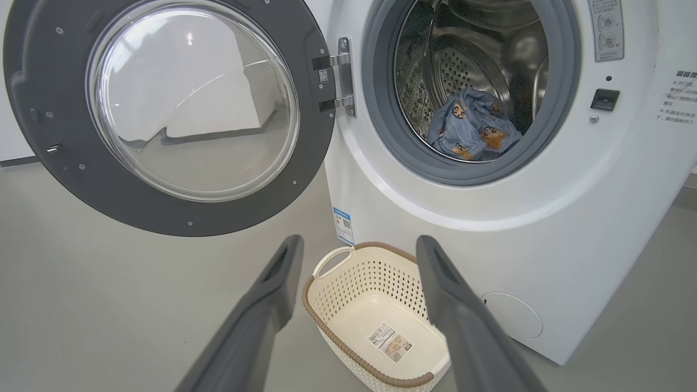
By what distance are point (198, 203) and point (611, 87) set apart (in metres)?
0.554

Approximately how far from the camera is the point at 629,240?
1.001ft

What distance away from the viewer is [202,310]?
2.131 feet

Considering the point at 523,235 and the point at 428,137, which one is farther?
the point at 428,137

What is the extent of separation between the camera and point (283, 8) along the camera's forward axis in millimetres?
408

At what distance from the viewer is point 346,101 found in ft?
1.737

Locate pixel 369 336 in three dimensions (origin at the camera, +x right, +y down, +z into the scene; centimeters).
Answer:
(4.0, 27.6, 55.6)

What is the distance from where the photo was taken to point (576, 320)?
0.394 m

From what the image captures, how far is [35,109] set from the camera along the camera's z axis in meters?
0.323

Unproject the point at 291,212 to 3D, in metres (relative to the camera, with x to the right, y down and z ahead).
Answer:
(-0.194, 0.056, 0.959)

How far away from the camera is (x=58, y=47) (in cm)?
31.1

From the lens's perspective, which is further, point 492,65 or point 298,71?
point 492,65

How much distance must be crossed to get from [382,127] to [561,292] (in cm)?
37.6

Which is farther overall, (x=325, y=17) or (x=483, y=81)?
(x=483, y=81)

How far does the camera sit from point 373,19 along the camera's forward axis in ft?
1.410

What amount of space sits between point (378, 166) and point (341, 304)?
299 mm

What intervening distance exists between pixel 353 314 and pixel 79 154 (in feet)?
1.752
